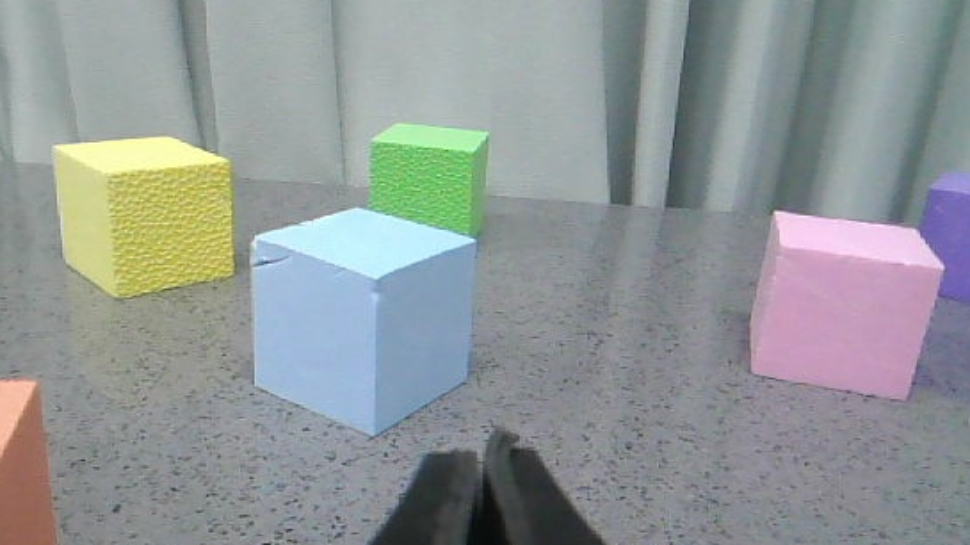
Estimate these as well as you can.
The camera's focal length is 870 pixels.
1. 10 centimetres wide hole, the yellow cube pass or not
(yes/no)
Yes.
